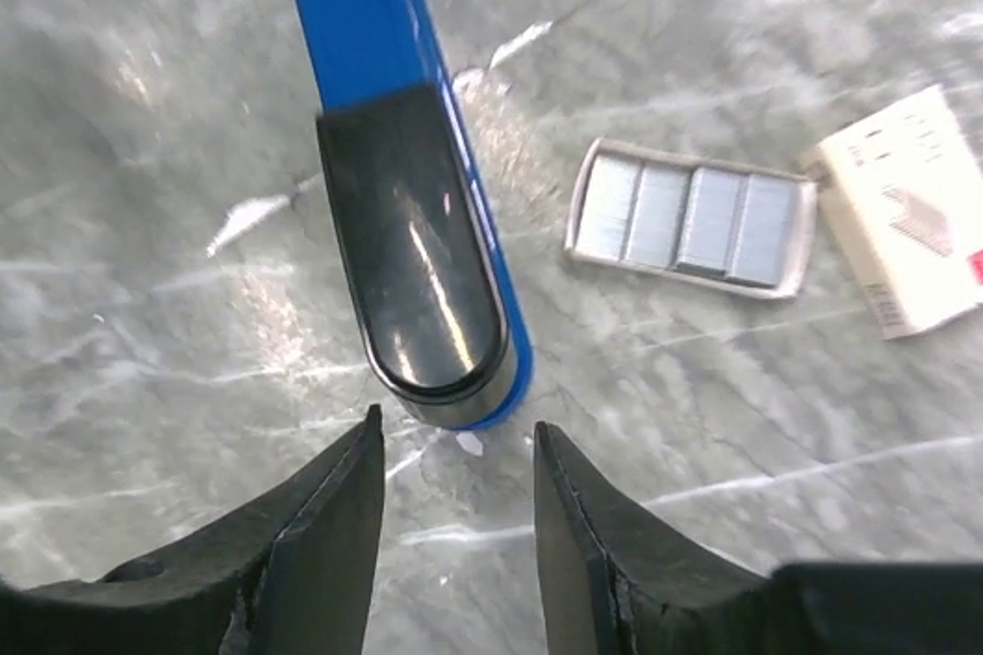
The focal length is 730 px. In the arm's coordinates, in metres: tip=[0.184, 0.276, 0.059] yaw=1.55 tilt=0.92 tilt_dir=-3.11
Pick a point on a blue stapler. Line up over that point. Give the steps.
Blue stapler: pixel (444, 334)
Going straight down, the gripper lands at: (474, 426)
Error right in the picture ≈ 0.001 m
Error up in the picture ≈ 0.021 m
Picture right, in the arm's axes = (cos(yaw), sin(yaw)) = (cos(1.55), sin(1.55)) = (0.021, 1.000)
Picture up, in the arm's axes = (-sin(yaw), cos(yaw)) = (-1.000, 0.021)
Move = error right * picture right + error up * picture up = 0.001 * (0.021, 1.000) + 0.021 * (-1.000, 0.021) = (-0.021, 0.001) m
Target = tip + move = (0.184, 0.276) + (-0.021, 0.001) = (0.163, 0.277) m
Distance to move = sqrt((-0.021)^2 + 0.001^2) = 0.021 m
Lined up before moving (within 0.02 m)? 0.021 >= 0.02, so no
